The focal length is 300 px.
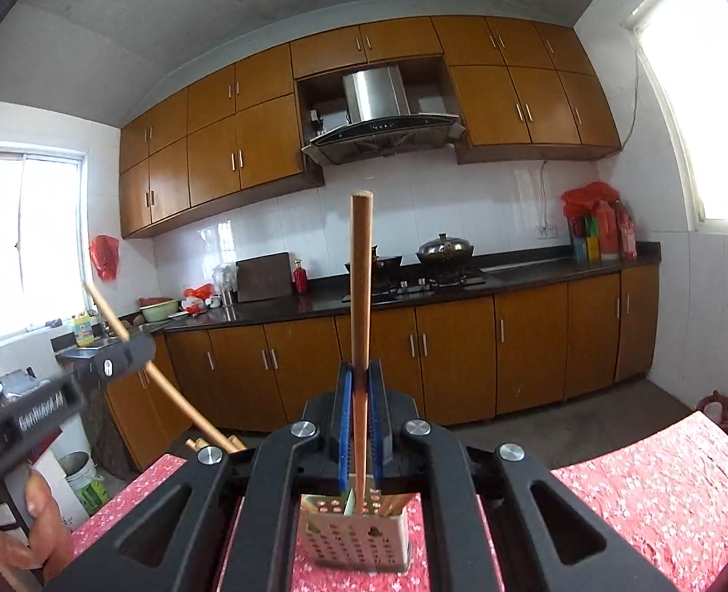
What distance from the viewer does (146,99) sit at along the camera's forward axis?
1.661 metres

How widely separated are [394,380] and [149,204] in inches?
77.96

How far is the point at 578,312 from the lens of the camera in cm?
123.7

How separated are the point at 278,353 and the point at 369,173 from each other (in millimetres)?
1221

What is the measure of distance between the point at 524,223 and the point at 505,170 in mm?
369

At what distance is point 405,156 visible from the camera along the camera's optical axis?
1770 mm

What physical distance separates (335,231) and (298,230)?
0.252 m

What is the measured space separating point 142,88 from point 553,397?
3.669 meters

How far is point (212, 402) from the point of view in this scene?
1.601 metres

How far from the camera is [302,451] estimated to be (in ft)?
0.236

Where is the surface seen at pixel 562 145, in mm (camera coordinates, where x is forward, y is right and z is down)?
(1296, 1141, -859)

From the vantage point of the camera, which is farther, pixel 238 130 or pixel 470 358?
pixel 238 130

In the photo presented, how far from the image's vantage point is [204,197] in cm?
160.8

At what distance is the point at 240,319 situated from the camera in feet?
4.927

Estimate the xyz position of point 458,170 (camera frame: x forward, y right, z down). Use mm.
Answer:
(1735, 603, -796)

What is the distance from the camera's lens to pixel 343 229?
1.896 meters

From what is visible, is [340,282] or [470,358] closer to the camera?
[470,358]

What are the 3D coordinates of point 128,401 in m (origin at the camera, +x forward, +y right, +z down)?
(1.182, -1.262, 0.572)

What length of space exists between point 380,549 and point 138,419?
5.407 feet

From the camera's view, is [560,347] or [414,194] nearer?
[560,347]

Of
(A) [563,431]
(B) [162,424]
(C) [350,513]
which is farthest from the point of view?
(B) [162,424]

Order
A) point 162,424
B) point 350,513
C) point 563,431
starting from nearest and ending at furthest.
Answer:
point 350,513, point 563,431, point 162,424

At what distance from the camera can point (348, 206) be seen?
6.138 feet
